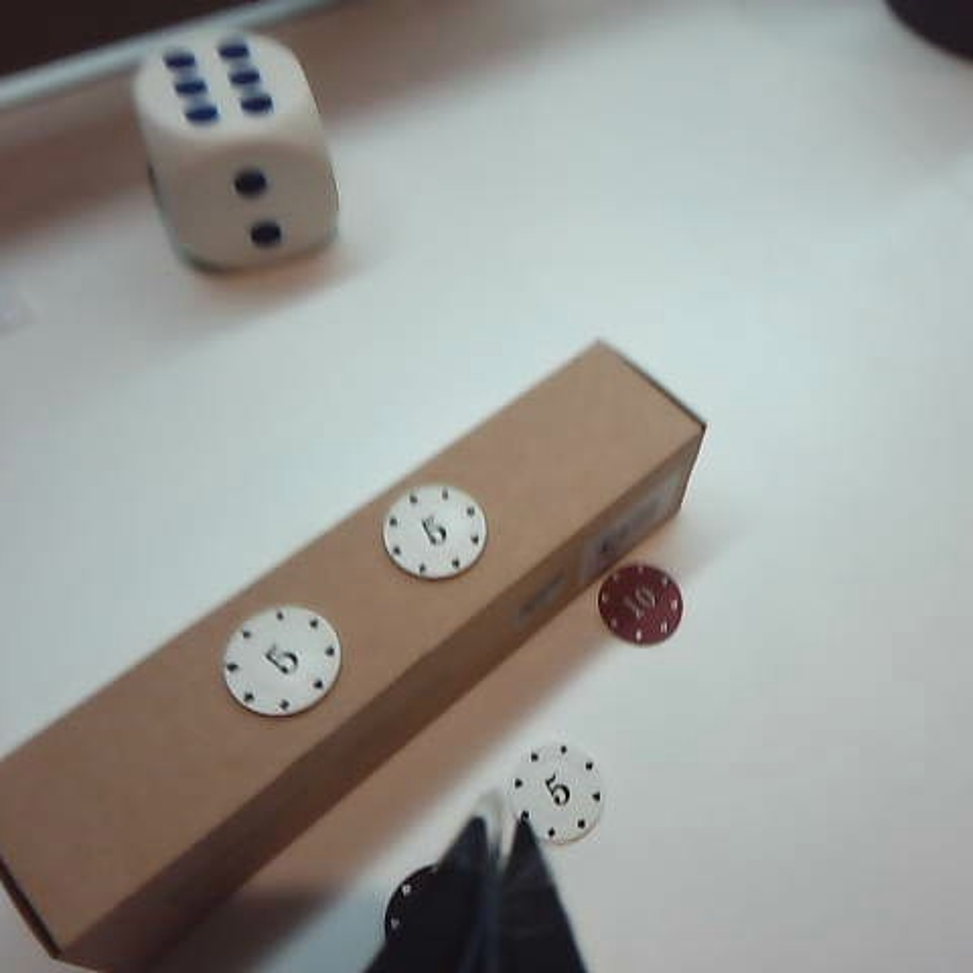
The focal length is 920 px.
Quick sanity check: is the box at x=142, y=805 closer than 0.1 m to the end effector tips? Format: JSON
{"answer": false}
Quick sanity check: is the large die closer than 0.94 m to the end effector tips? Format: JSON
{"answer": true}
